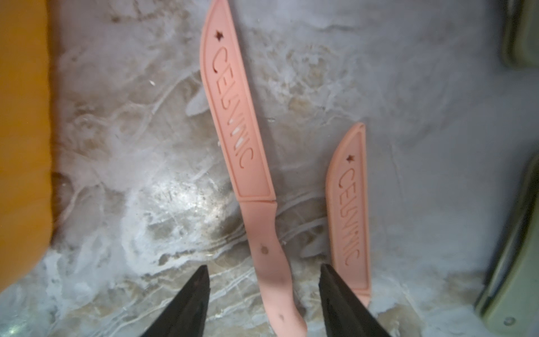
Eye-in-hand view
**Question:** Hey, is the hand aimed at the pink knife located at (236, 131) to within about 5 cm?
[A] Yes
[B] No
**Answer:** B

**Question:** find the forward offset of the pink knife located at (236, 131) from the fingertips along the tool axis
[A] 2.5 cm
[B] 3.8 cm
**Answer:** A

